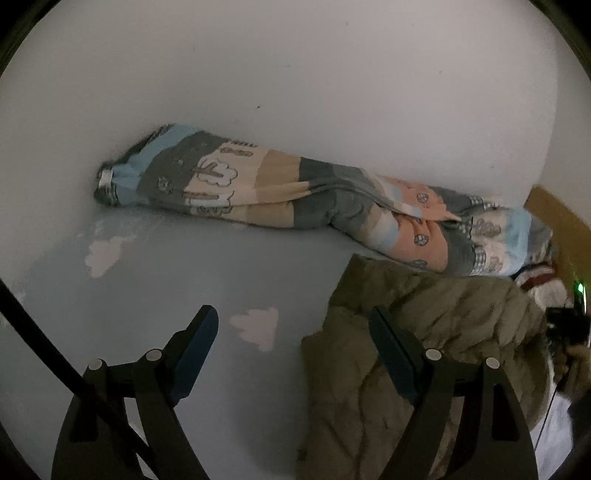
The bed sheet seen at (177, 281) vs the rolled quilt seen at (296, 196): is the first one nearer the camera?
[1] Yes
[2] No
[1]
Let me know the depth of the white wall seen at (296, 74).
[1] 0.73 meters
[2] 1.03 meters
[1]
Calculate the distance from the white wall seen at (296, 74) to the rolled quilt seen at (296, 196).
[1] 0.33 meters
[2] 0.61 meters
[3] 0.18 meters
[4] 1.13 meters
[2]
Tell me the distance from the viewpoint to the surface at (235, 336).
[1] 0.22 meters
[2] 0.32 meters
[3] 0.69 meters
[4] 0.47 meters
[2]
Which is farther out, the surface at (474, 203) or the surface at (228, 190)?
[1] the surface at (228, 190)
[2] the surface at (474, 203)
[2]
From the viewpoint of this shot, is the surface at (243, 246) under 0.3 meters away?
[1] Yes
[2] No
[2]
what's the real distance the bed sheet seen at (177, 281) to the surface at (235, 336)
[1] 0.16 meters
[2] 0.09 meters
[1]
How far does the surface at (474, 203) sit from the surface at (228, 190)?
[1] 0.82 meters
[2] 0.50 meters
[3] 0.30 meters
[1]
